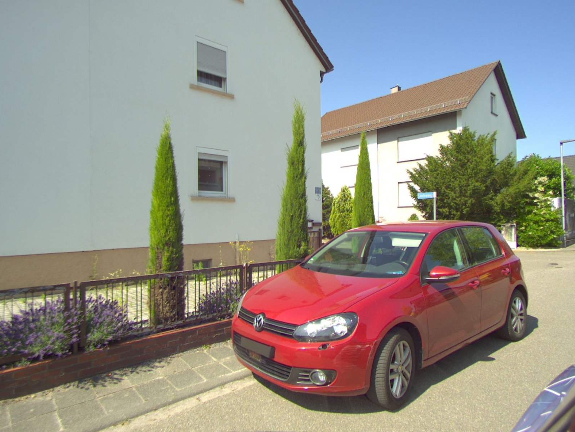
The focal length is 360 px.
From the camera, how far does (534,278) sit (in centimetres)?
907

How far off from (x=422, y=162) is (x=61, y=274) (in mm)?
17353

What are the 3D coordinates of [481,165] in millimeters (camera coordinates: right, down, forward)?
(8728, -2196, 16520)

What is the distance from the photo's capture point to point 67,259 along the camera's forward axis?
680 centimetres

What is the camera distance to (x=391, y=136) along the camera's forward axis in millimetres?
23237

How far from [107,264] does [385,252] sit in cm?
557

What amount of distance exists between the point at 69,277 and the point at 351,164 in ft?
69.2

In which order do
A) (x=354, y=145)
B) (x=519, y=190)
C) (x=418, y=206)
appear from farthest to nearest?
(x=354, y=145), (x=418, y=206), (x=519, y=190)

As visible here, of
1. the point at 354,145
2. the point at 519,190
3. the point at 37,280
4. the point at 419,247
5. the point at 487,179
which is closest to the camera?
the point at 419,247

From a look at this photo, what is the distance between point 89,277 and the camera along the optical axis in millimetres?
7078

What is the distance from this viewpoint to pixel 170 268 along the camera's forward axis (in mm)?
8307

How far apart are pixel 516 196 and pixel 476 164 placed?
7.41ft

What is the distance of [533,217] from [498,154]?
14.0ft

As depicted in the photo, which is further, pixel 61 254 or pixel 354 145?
pixel 354 145

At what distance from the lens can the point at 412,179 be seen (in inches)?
901

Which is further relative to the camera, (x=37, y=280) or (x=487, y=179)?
(x=487, y=179)

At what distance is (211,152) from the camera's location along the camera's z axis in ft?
29.7

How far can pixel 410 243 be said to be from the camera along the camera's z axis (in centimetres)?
402

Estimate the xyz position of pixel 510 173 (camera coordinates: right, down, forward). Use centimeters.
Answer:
(1020, -187, 1686)

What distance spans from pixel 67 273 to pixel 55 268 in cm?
23

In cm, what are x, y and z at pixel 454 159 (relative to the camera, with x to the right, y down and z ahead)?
(821, -269, 1806)

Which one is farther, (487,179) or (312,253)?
(487,179)

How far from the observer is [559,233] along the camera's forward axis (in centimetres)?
1696
